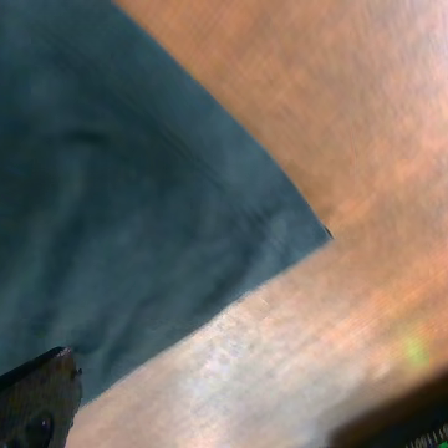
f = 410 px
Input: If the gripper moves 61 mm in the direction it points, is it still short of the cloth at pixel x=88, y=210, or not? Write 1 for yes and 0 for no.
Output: 1
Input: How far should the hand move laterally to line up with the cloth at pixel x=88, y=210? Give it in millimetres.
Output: Left: 78 mm
